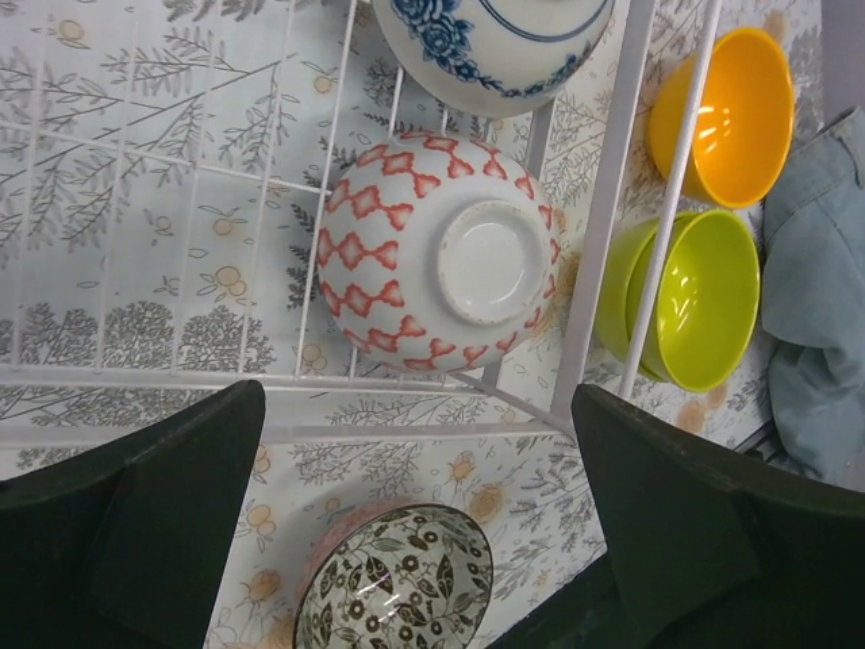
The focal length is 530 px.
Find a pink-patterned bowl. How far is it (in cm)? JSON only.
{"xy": [439, 239], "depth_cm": 19.9}
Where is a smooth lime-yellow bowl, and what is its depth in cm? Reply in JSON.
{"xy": [704, 314], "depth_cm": 37.2}
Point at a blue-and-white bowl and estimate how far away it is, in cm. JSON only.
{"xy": [493, 57], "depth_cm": 21.6}
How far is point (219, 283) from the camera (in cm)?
26.1
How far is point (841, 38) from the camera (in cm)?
47.6
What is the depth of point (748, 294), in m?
0.354
